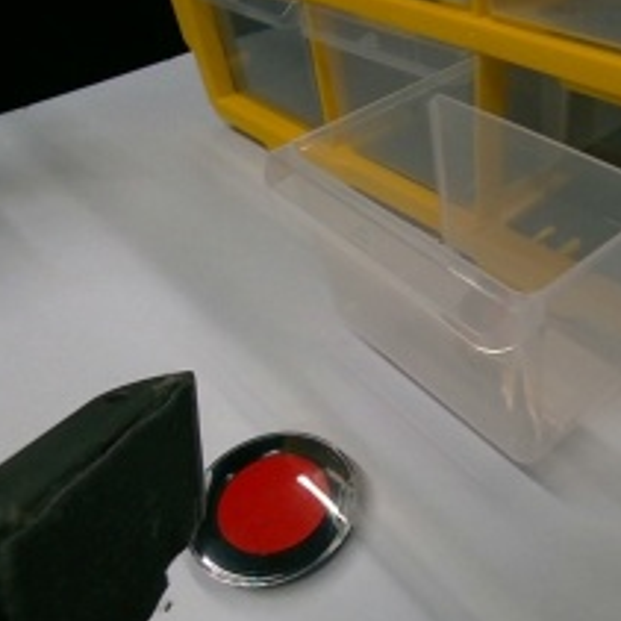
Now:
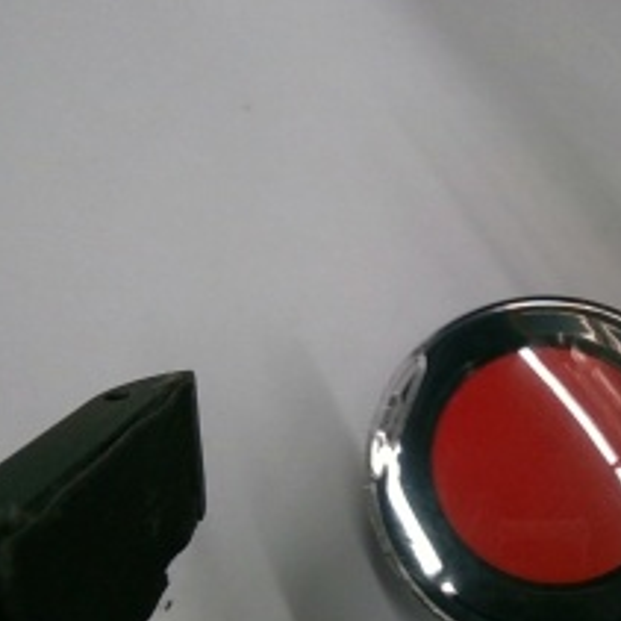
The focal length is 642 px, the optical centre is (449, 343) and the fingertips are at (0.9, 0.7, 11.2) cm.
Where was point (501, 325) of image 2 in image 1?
[245, 451]
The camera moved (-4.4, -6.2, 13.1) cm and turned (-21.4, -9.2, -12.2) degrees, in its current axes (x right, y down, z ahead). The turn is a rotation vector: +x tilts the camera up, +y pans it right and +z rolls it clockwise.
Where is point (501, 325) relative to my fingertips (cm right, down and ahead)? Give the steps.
Match in image 1: (245, 451)
Lens distortion: small
With the camera's turn undone = (245, 451) rotated by (21.4, 9.2, 12.2) degrees = (359, 176)
Shift in y = 176 - 325 = -149 px
Pixels from centre = 176 - 343 = -167 px
Depth = (focal length · move down - pixels from centre · move ahead) / shift = (642 · (-6.2) - (-167) · 13.1) / (-149) = (-3980.4 - (-2187.7)) / (-149) = -1792.7 / (-149) = 12.0 cm
Right of the camera = (x - centre x) · depth / focal length = (501 - 449) · 12.0 / 642 = 1.0 cm
Down from the camera = (y - centre y) · depth / focal length = (325 - 343) · 12.0 / 642 = -0.3 cm
Offset = (right, down, depth) - fingertips = (1.0, -0.3, 12.0) - (0.9, 0.7, 11.2) = (0.1, -1.0, 0.8) cm
Between the fingers? maybe
